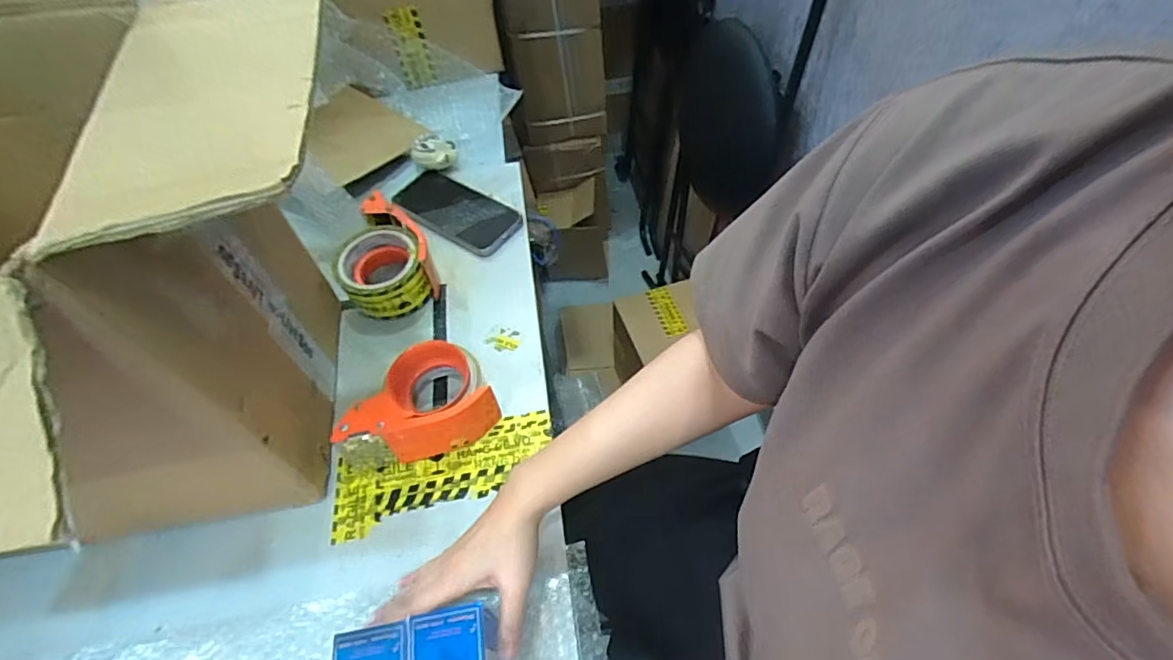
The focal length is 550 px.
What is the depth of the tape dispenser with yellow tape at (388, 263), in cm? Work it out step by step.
Endpoints: (362, 201), (429, 302)
Actual size ≈ 13.9 cm
Size in pixels = √((429 - 362)² + (302 - 201)²) = 121 px
Distance = focal length · actual size / size in pixels = 550 · 13.9 / 121 = 63.2 cm
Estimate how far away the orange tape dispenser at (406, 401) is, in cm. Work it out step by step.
Endpoints: (337, 443), (441, 340)
Actual size ≈ 14.3 cm
Size in pixels = √((441 - 337)² + (443 - 340)²) = 146 px
Distance = focal length · actual size / size in pixels = 550 · 14.3 / 146 = 53.9 cm
